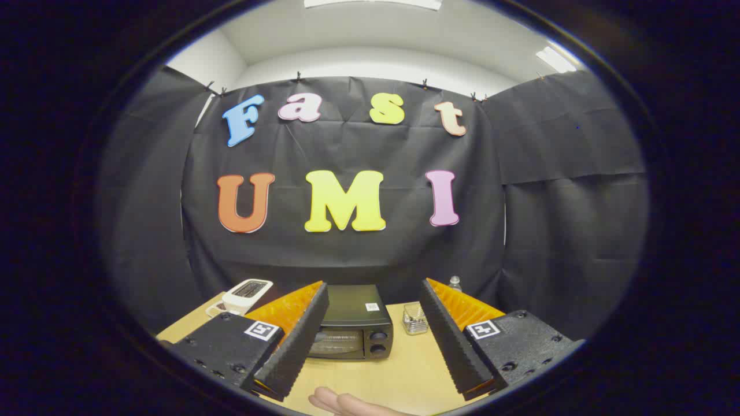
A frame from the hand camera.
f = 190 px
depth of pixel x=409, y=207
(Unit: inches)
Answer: approx. 32.8 inches
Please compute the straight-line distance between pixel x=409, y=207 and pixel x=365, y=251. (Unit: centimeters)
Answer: approx. 29.4 centimeters
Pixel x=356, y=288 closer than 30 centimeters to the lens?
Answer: no
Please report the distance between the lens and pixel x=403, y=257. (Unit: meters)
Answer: approx. 0.792 meters
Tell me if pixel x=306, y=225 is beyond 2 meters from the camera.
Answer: no
